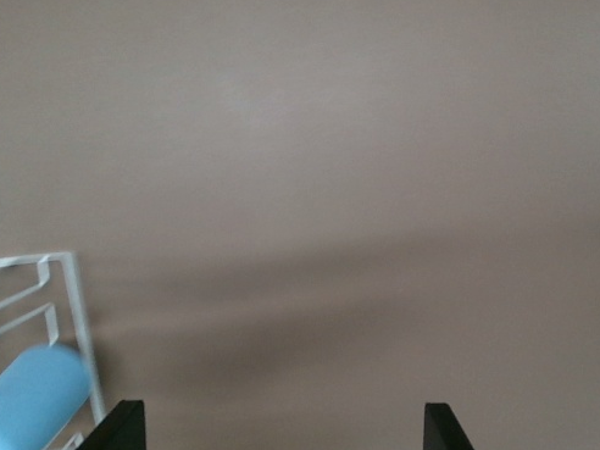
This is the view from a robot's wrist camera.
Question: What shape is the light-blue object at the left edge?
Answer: Rounded, like a cylinder

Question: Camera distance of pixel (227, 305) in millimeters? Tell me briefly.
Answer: Estimated at 528 mm.

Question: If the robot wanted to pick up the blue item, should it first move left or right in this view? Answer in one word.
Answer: Left

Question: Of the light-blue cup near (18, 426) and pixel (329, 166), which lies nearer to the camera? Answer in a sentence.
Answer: It looks like the light-blue cup near (18, 426) is nearer.

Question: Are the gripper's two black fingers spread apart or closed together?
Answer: Spread apart

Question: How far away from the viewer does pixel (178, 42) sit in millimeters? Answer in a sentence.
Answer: It's roughly 496 mm from the lens.

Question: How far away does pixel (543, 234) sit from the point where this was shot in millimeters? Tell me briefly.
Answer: 529 mm from the camera.

